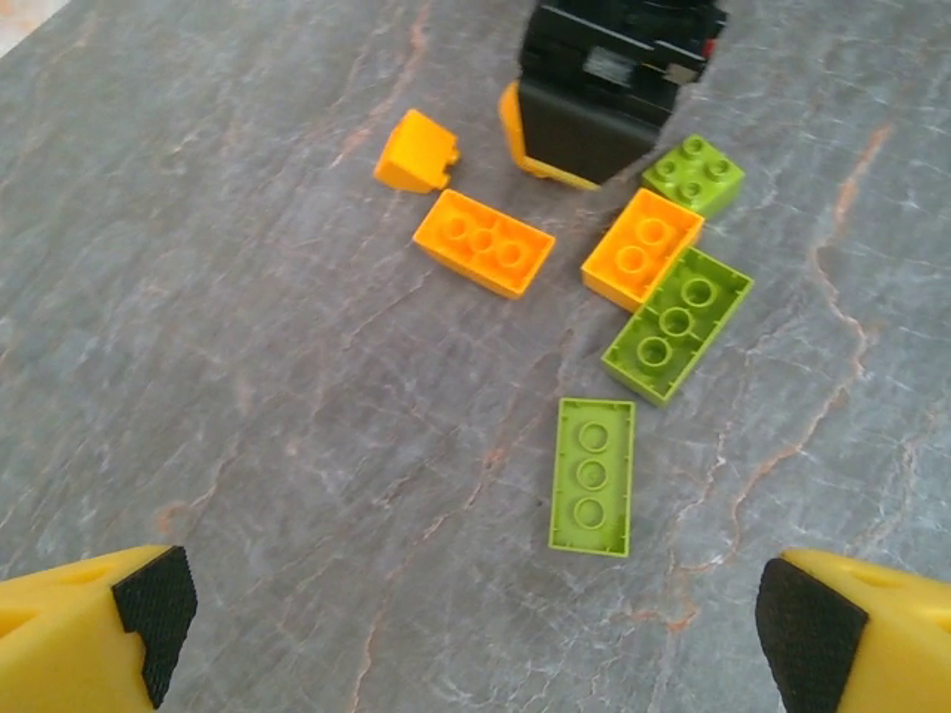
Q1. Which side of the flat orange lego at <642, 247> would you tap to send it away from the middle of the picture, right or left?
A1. Left

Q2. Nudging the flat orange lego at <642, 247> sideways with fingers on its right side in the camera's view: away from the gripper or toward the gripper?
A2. Toward the gripper

